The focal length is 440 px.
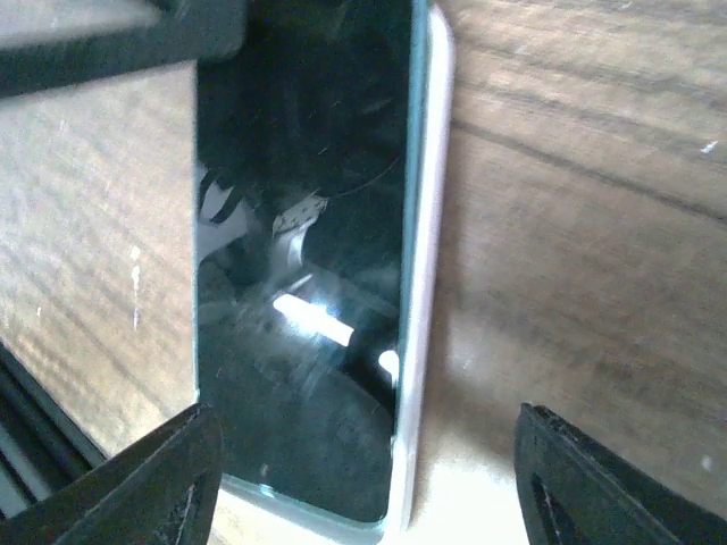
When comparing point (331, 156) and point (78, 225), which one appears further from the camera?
point (78, 225)

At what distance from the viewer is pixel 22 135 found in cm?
22.1

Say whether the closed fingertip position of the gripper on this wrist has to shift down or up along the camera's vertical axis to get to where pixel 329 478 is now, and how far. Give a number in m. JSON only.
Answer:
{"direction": "down", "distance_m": 0.023}

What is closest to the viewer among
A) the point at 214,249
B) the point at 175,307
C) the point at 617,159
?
the point at 617,159

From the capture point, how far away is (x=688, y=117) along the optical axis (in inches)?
3.67

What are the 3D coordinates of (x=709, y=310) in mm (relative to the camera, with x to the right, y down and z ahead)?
(73, 8, 92)

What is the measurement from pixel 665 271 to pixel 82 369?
0.226 m

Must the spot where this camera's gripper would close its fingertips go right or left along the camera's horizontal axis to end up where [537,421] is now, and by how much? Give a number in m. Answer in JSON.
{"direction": "right", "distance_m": 0.034}

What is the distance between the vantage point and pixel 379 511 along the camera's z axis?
119 millimetres

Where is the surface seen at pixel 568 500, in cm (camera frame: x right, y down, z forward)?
(3.6, 4.0, 7.7)

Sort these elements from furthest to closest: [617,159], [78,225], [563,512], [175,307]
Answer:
1. [78,225]
2. [175,307]
3. [617,159]
4. [563,512]

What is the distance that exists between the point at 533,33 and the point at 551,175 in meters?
0.035

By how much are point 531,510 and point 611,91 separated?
3.68 inches

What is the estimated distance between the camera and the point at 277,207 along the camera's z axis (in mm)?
122

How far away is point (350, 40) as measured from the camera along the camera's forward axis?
0.362ft

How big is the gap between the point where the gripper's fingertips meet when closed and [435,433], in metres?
0.034

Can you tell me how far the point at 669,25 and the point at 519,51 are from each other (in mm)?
31

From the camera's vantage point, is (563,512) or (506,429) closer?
(563,512)

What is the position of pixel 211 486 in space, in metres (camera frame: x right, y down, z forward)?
(-0.032, 0.047, 0.096)

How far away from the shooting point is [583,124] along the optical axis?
0.103m

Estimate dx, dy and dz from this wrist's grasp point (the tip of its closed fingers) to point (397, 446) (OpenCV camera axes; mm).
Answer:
(8, 10, 18)

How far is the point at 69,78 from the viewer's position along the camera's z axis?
0.299ft

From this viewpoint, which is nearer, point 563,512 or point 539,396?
point 563,512

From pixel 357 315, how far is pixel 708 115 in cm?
8.9

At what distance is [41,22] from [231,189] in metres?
0.169

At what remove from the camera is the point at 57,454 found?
0.707 feet

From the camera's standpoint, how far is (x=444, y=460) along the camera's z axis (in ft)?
0.396
